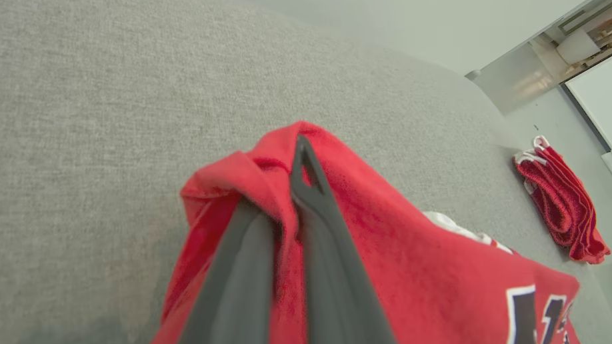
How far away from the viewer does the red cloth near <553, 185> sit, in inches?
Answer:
The red cloth near <553, 185> sits about 16 inches away.
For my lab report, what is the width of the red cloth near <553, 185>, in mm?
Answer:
Roughly 55 millimetres.
